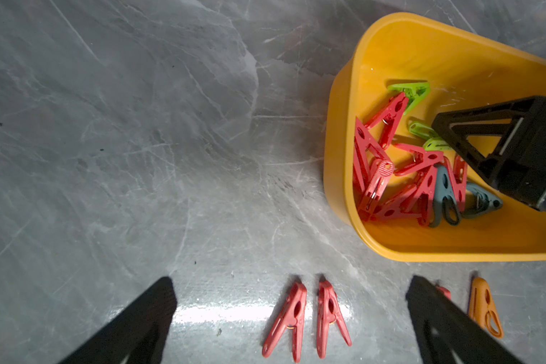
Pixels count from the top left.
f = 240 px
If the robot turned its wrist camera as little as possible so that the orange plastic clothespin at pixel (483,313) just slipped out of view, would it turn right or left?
left

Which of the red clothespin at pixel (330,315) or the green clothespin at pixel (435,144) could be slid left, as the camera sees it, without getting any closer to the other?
the red clothespin

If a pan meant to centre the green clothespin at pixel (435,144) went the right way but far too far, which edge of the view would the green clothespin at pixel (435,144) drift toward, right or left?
left

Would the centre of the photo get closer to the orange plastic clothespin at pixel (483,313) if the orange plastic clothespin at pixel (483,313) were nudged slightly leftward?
yes

